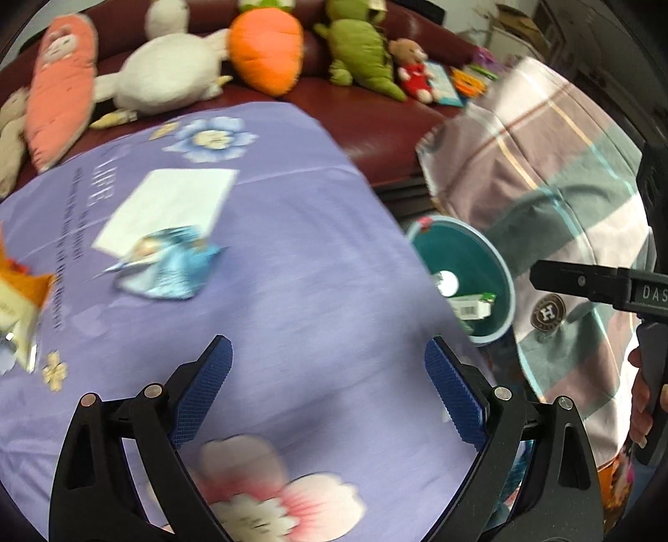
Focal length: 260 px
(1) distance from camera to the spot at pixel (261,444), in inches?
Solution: Close to 6.0 in.
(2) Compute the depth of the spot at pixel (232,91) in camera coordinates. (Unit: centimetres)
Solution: 56.2 cm.
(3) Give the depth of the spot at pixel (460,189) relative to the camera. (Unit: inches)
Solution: The camera is 18.1 in from the spot at pixel (460,189).
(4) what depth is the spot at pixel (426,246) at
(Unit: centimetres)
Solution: Roughly 45.9 cm.
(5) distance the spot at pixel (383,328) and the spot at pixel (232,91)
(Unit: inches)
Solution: It comes to 28.8 in.
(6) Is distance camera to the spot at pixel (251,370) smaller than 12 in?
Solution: Yes.
